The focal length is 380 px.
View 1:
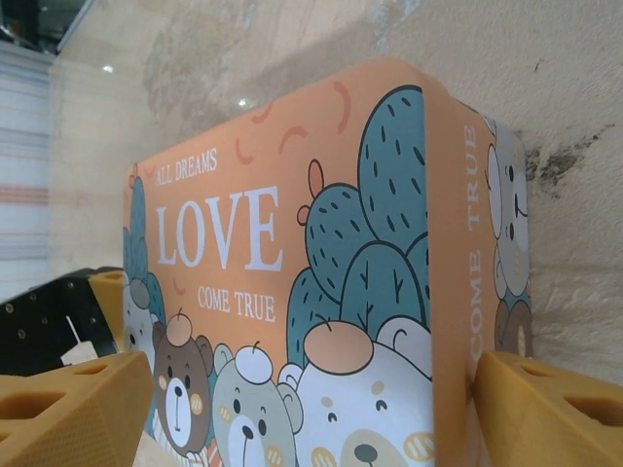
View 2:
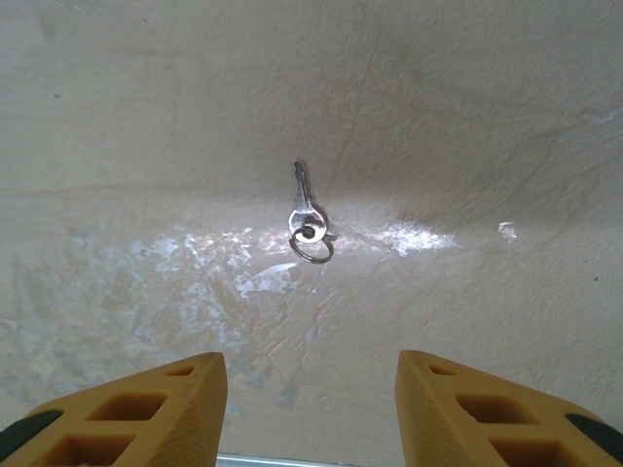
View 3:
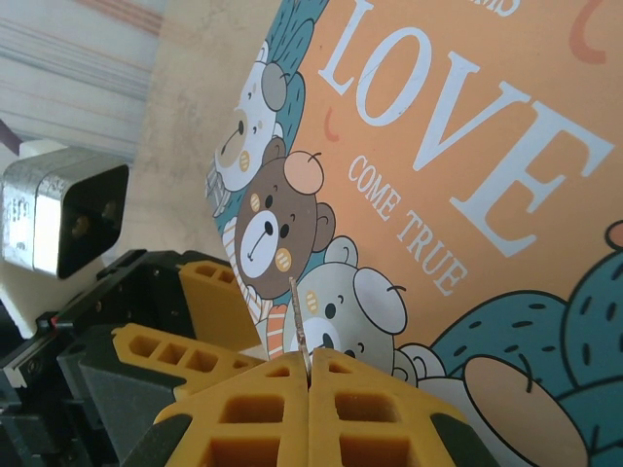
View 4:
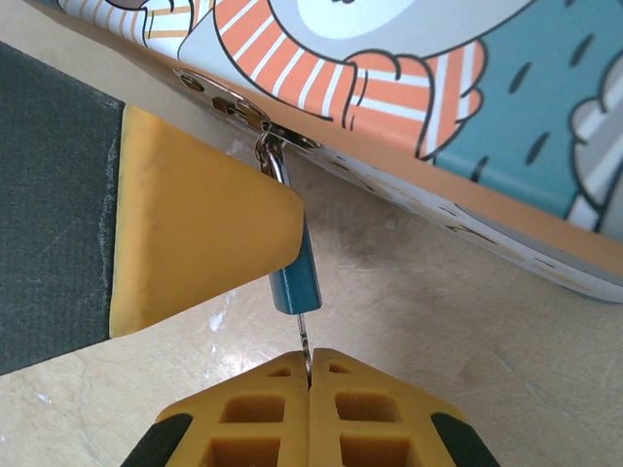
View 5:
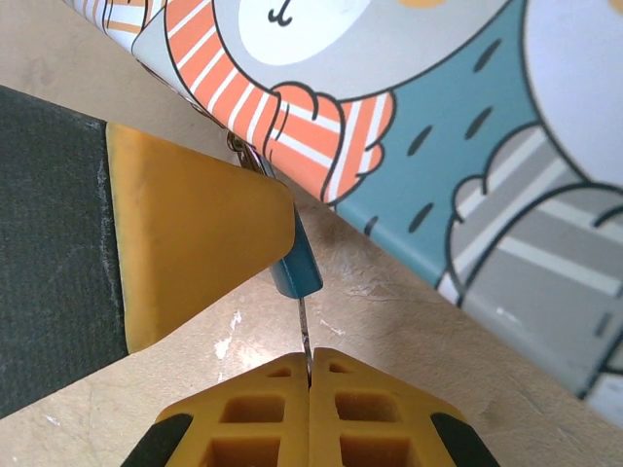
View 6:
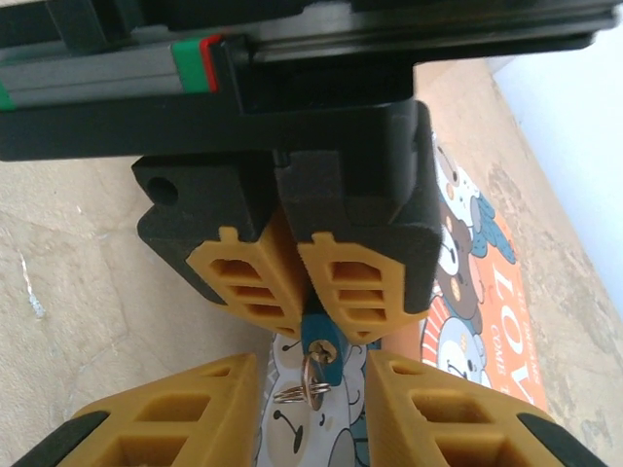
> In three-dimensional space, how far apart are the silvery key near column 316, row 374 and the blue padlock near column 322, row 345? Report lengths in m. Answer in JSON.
{"result_m": 0.012}
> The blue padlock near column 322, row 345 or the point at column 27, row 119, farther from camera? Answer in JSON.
{"result": "blue padlock near column 322, row 345"}
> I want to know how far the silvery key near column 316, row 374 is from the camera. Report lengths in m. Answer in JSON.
{"result_m": 0.111}
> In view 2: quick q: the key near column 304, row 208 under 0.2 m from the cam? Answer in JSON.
{"result": true}
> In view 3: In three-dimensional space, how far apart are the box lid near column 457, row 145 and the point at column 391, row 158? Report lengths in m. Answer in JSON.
{"result_m": 0.018}
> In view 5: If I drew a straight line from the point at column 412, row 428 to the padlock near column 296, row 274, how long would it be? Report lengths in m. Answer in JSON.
{"result_m": 0.040}
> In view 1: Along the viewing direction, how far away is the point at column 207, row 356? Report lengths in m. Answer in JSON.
{"result_m": 0.134}
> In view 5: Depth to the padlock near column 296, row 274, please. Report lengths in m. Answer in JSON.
{"result_m": 0.088}
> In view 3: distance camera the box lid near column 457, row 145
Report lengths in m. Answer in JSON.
{"result_m": 0.080}
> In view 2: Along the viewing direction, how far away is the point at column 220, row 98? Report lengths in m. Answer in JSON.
{"result_m": 0.126}
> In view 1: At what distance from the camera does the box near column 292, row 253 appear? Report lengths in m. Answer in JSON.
{"result_m": 0.101}
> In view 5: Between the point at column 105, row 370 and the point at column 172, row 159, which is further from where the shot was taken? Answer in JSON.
{"result": "point at column 105, row 370"}
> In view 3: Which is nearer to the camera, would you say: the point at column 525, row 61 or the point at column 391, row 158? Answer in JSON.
{"result": "point at column 525, row 61"}
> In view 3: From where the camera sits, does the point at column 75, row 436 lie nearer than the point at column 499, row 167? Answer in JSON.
{"result": false}
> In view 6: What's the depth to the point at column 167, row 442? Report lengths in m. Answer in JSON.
{"result_m": 0.060}
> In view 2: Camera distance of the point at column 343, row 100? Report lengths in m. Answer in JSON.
{"result_m": 0.119}
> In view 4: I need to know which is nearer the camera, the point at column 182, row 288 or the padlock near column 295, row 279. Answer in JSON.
{"result": "point at column 182, row 288"}
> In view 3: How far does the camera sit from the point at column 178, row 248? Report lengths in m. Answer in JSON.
{"result_m": 0.405}
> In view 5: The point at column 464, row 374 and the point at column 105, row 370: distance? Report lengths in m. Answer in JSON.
{"result_m": 0.148}
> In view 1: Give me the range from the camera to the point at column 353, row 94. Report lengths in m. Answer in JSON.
{"result_m": 0.086}
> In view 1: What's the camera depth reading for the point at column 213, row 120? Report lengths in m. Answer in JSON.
{"result_m": 0.274}
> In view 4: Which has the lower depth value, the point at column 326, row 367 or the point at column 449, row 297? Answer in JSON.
{"result": "point at column 326, row 367"}
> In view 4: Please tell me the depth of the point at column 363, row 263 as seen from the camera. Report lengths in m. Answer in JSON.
{"result_m": 0.123}
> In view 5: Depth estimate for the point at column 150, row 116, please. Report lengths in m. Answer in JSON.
{"result_m": 0.170}
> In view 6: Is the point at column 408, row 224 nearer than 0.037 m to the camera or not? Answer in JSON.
{"result": false}
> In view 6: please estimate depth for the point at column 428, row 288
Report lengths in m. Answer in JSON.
{"result_m": 0.077}
